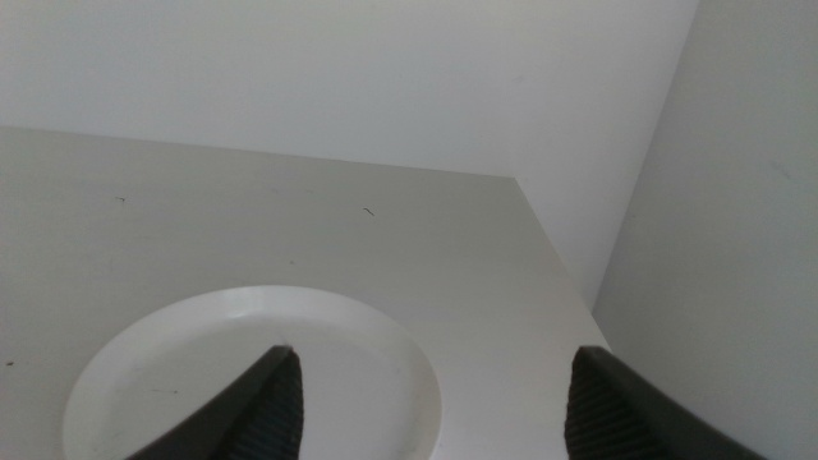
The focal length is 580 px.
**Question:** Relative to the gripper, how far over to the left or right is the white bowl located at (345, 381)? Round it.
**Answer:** 4 centimeters left

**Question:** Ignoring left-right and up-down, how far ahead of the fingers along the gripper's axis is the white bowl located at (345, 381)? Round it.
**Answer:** 19 centimeters

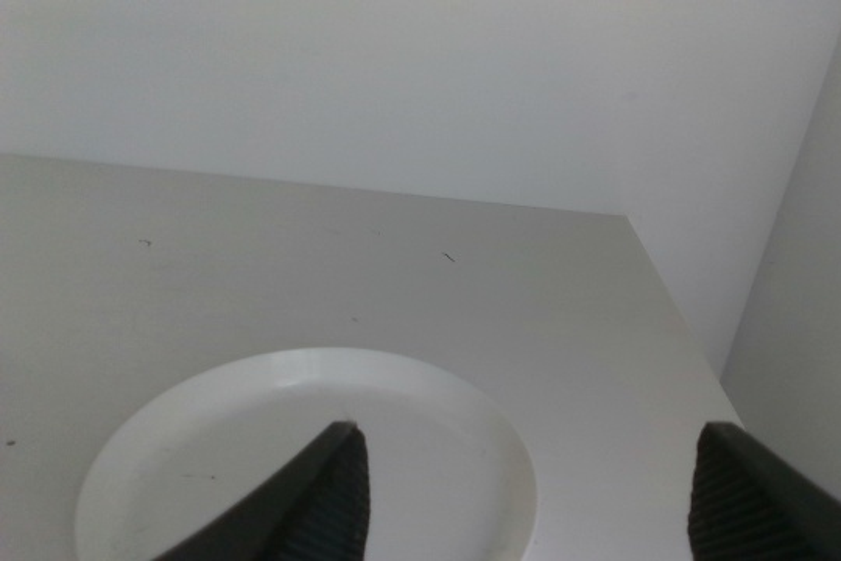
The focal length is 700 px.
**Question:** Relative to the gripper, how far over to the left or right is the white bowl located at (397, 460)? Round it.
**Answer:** 6 centimeters left

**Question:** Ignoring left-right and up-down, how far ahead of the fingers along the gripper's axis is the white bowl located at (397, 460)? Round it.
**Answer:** 19 centimeters

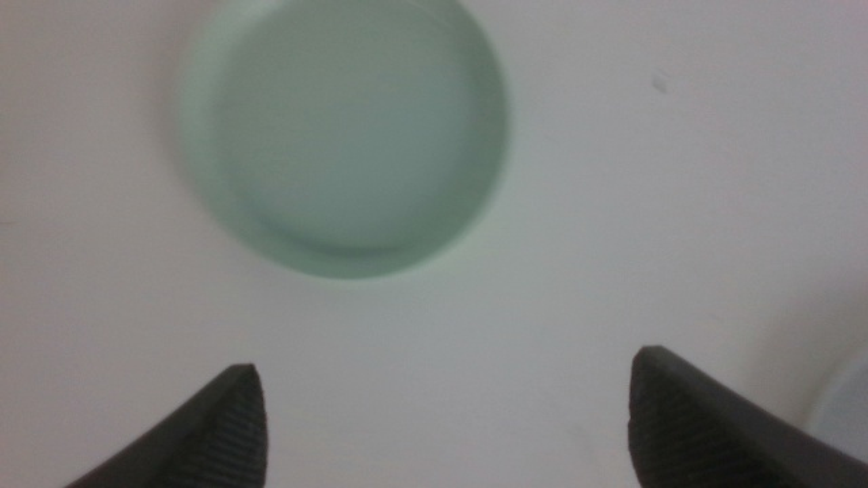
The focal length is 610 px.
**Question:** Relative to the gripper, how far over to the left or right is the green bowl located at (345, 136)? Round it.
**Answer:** 6 centimeters left

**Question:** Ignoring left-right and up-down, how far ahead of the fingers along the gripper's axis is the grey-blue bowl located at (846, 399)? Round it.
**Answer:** 18 centimeters

